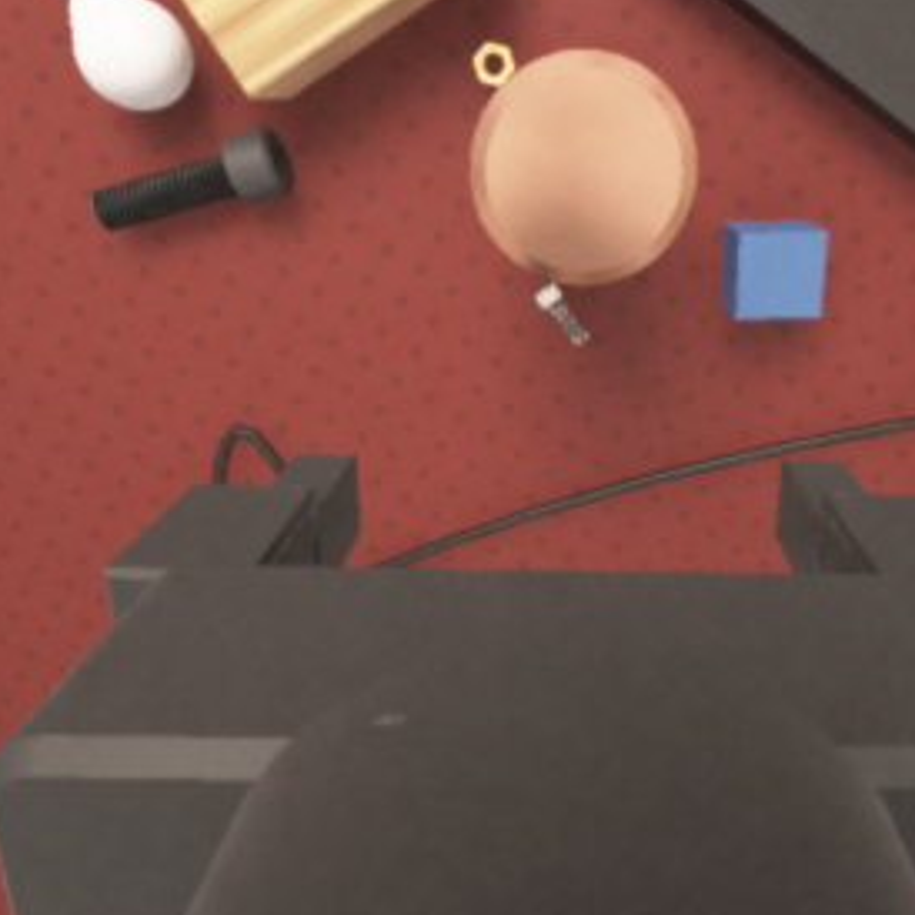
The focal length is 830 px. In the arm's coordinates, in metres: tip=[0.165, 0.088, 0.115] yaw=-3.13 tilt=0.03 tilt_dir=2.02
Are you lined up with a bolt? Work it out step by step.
Bolt: at (562, 312)
Spot straight below the gripper: (565, 297)
Gap right in the picture ≈ -0.001 m
Gap up in the picture ≈ -0.005 m
Picture right, in the arm's axes = (cos(yaw), sin(yaw)) = (cos(-3.13), sin(-3.13)) = (-1.000, -0.012)
Picture up, in the arm's axes = (-sin(yaw), cos(yaw)) = (0.012, -1.000)
Move = gap right · picture right + gap up · picture up = -0.001 · (-1.000, -0.012) + (-0.005) · (0.012, -1.000) = (0.001, 0.005) m
Target = tip + move = (0.165, 0.088) + (0.001, 0.005) = (0.166, 0.093) m
Length of the move = √(0.001² + 0.005²) = 0.005 m
Lined up (within 0.02 m)? 0.005 < 0.02, so yes
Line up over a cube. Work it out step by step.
Cube: at (773, 268)
Spot straight below the gripper: (565, 297)
Gap right in the picture ≈ 0.074 m
Gap up in the picture ≈ 0.018 m
Picture right, in the arm's axes = (cos(yaw), sin(yaw)) = (cos(-3.13), sin(-3.13)) = (-1.000, -0.012)
Picture up, in the arm's axes = (-sin(yaw), cos(yaw)) = (0.012, -1.000)
Move = gap right · picture right + gap up · picture up = 0.074 · (-1.000, -0.012) + 0.018 · (0.012, -1.000) = (-0.074, -0.019) m
Target = tip + move = (0.165, 0.088) + (-0.074, -0.019) = (0.091, 0.069) m
Length of the move = √((-0.074)² + (-0.019)²) = 0.076 m
Lined up before moving (within 0.02 m)? 0.076 ≥ 0.02, so no
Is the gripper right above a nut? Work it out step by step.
Nut: at (482, 55)
Spot straight below the gripper: (565, 297)
Gap right in the picture ≈ -0.031 m
Gap up in the picture ≈ 0.089 m
Picture right, in the arm's axes = (cos(yaw), sin(yaw)) = (cos(-3.13), sin(-3.13)) = (-1.000, -0.012)
Picture up, in the arm's axes = (-sin(yaw), cos(yaw)) = (0.012, -1.000)
Move = gap right · picture right + gap up · picture up = -0.031 · (-1.000, -0.012) + 0.089 · (0.012, -1.000) = (0.032, -0.089) m
Target = tip + move = (0.165, 0.088) + (0.032, -0.089) = (0.197, -0.001) m
Length of the move = √(0.032² + (-0.089)²) = 0.095 m
Lined up (within 0.02 m)? 0.095 ≥ 0.02, so no
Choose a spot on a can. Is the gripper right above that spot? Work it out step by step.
Can: at (582, 168)
Spot straight below the gripper: (565, 297)
Gap right in the picture ≈ 0.003 m
Gap up in the picture ≈ 0.059 m
Picture right, in the arm's axes = (cos(yaw), sin(yaw)) = (cos(-3.13), sin(-3.13)) = (-1.000, -0.012)
Picture up, in the arm's axes = (-sin(yaw), cos(yaw)) = (0.012, -1.000)
Move = gap right · picture right + gap up · picture up = 0.003 · (-1.000, -0.012) + 0.059 · (0.012, -1.000) = (-0.002, -0.059) m
Target = tip + move = (0.165, 0.088) + (-0.002, -0.059) = (0.163, 0.029) m
Length of the move = √((-0.002)² + (-0.059)²) = 0.059 m
Lined up (within 0.02 m)? 0.059 ≥ 0.02, so no
